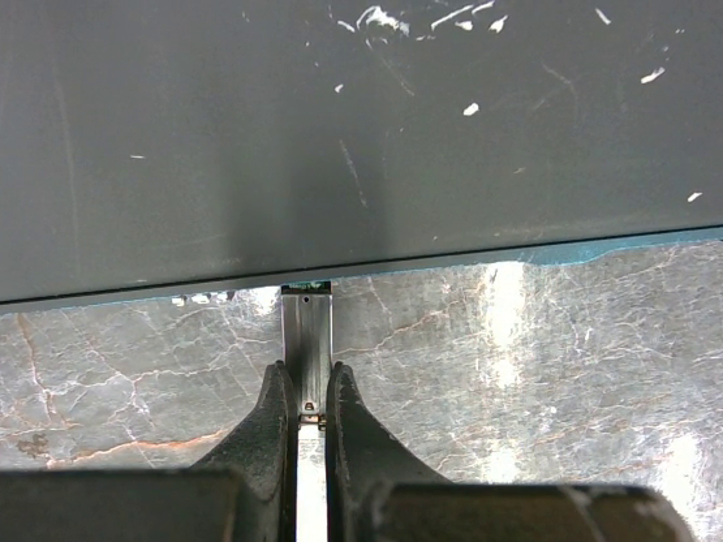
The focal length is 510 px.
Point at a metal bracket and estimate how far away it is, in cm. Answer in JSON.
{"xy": [308, 300], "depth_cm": 14.7}
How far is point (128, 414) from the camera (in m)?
0.177
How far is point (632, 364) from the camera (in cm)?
15.8
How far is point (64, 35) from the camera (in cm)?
9.1
